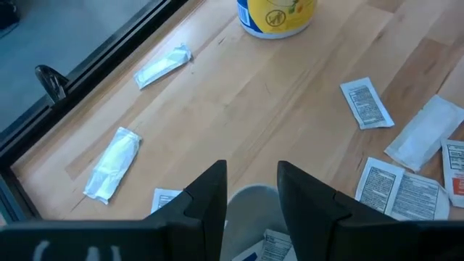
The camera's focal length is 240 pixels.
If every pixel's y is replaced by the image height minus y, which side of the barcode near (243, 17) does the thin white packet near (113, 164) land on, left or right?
left
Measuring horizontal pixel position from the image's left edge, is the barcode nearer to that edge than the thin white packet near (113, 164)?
no
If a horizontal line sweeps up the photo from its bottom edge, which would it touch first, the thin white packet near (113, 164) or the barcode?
the thin white packet
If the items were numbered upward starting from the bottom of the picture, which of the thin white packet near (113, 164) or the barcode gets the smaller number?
the thin white packet
